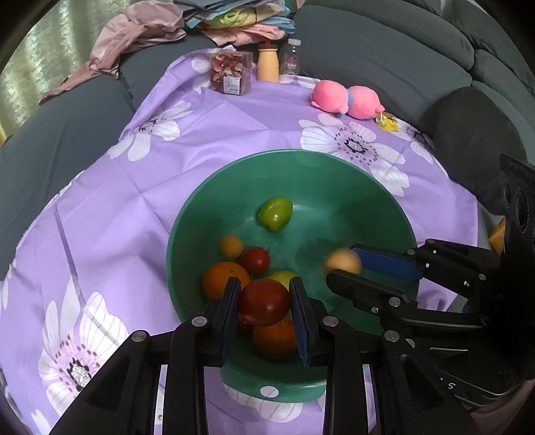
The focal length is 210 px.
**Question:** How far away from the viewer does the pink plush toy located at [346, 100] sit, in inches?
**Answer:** Approx. 14.9 inches

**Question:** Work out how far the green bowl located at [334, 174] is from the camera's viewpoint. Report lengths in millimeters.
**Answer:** Approx. 199 millimeters

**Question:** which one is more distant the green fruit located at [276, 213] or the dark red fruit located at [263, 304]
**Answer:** The green fruit

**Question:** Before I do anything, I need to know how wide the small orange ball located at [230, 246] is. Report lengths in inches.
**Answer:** Approx. 1.0 inches

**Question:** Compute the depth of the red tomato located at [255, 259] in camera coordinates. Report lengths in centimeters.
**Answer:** Approx. 19.5 centimeters

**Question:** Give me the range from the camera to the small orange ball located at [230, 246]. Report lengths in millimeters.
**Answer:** Approx. 207 millimeters

